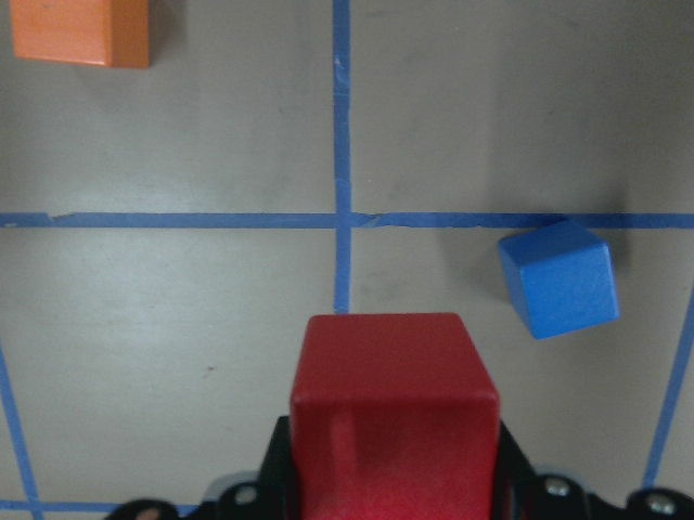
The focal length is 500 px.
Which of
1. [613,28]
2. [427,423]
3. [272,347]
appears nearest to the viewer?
[427,423]

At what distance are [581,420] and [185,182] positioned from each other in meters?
0.321

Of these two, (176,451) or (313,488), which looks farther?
(176,451)

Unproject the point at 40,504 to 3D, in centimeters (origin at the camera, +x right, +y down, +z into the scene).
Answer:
(-24.2, 19.1, 39.3)

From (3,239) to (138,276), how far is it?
0.088 metres

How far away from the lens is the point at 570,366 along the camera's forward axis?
13.79 inches

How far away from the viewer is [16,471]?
0.384 metres

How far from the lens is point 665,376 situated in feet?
1.156

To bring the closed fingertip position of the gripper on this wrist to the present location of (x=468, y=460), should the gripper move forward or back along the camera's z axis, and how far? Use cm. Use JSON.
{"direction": "back", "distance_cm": 3.6}

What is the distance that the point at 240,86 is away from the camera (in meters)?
0.292

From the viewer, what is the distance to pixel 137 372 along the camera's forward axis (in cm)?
35.5

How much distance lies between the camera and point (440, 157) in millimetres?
303

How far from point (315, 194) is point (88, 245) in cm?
15.1

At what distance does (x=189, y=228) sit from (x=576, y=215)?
0.243 m

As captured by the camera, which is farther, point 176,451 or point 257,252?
point 176,451

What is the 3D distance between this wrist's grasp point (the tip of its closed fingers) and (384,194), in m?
0.181

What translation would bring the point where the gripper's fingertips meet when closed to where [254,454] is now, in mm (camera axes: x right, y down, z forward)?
(-83, 87, 217)

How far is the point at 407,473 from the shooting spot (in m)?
0.125

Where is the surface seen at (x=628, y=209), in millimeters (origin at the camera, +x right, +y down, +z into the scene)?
(174, -32, 313)

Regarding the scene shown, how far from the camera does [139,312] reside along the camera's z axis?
1.116 feet

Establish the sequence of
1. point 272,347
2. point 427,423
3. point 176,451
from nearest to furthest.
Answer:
point 427,423, point 272,347, point 176,451

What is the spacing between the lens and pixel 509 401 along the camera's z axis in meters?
0.360

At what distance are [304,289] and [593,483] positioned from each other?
27.0cm

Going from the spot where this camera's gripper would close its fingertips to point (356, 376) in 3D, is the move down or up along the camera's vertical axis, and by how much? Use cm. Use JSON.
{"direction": "up", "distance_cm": 2.9}

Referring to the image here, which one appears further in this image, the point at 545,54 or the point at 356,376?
the point at 545,54

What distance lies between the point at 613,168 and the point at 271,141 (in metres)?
0.207

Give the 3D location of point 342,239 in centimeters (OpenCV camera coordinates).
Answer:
(-0.4, -1.4, 32.1)
